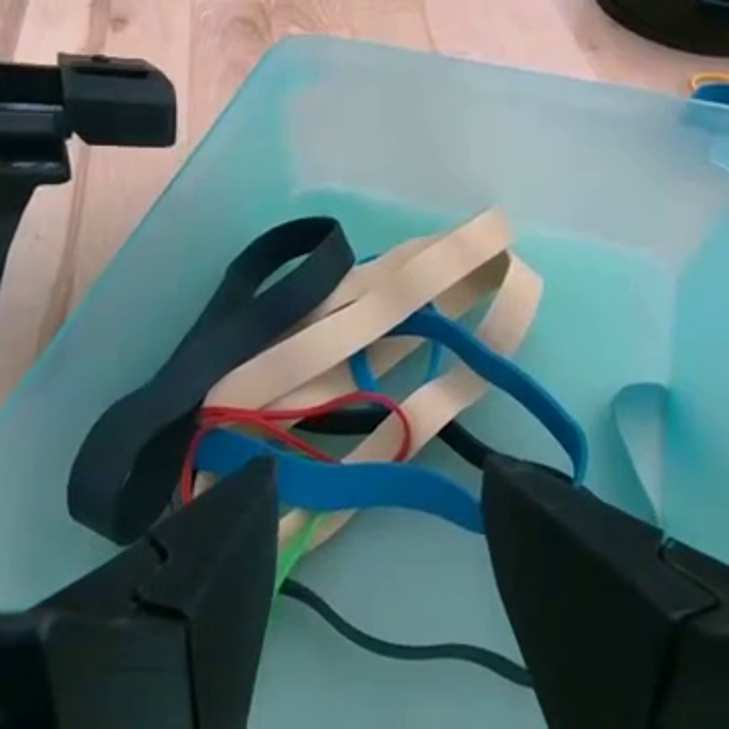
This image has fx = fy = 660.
**Does the TCP fall short of the black strap at (134,448) after 0.1 m along its heading?**
no

**For the next grasp on the black strap at (134,448), shift left or shift right? Reply in plain English.**
Left, judging by the image.

